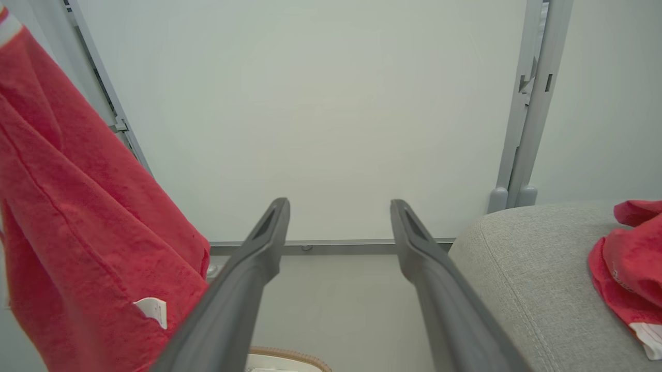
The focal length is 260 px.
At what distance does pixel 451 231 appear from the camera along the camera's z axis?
699 mm

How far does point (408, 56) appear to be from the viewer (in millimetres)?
520

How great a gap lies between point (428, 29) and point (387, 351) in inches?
26.41

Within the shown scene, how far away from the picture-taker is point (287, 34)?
52.5cm

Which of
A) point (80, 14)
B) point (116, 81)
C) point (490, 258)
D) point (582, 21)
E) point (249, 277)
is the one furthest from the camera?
point (116, 81)

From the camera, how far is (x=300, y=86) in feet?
1.876

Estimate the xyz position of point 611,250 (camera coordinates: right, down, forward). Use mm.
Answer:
(264, 62, 225)

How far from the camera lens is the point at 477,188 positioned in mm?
633

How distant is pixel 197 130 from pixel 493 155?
0.738 metres

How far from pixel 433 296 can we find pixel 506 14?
2.025ft

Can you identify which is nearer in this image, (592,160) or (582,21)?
(582,21)

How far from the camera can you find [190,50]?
55.8 cm

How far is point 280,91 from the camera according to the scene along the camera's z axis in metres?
0.582

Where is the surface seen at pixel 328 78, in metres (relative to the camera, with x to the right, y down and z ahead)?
(-0.005, -0.236, 0.558)

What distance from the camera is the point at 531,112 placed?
1.777 ft

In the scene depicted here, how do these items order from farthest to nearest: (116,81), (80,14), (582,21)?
(116,81), (80,14), (582,21)

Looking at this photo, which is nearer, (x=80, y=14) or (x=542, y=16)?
(x=542, y=16)

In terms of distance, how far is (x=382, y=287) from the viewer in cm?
68.3

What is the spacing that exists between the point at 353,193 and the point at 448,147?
260mm

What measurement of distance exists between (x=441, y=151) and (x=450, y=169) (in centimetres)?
5.3

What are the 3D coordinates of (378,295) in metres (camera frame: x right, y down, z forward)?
(0.125, 0.291, 0.662)

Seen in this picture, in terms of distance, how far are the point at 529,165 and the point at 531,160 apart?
0.52 inches

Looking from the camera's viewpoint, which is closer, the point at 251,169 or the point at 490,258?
the point at 490,258
